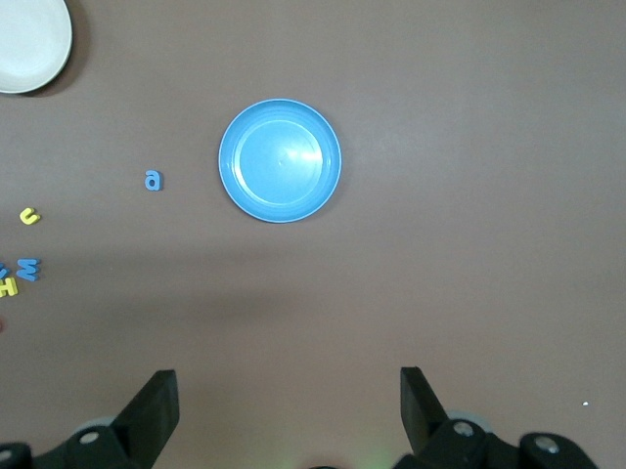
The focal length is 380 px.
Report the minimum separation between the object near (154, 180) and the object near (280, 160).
10 cm
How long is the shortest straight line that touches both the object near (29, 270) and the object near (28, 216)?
6 cm
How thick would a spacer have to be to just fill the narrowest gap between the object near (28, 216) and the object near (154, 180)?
19 cm
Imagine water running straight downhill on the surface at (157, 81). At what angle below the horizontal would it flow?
0°
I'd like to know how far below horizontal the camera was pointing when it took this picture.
83°
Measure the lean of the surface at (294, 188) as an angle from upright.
89°
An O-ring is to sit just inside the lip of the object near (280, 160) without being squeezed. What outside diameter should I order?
18 cm
